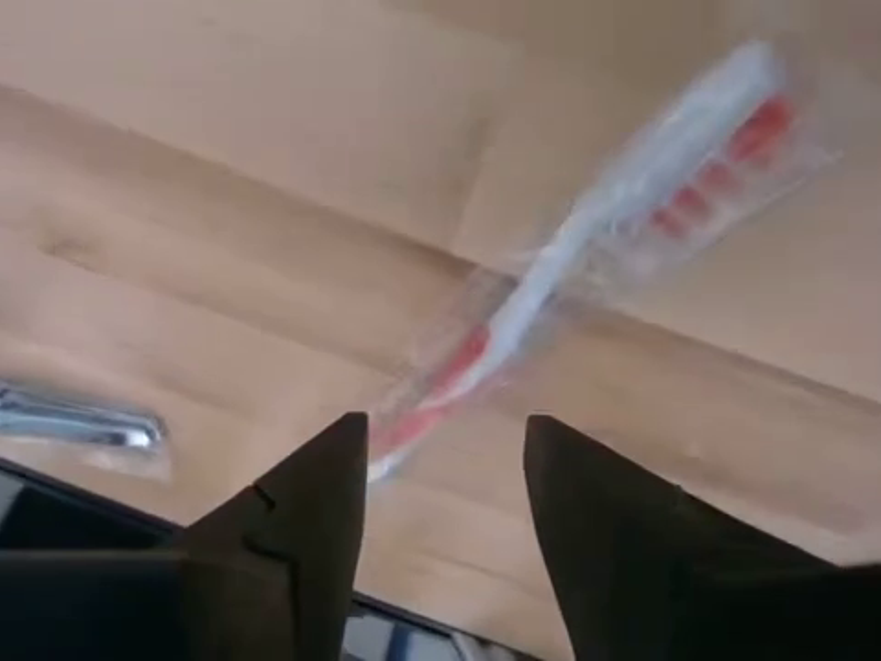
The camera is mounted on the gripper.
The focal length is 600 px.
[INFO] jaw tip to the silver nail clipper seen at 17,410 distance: 0.196 m.
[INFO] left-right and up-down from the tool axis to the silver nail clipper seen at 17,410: 0.158 m to the left, 0.051 m down.
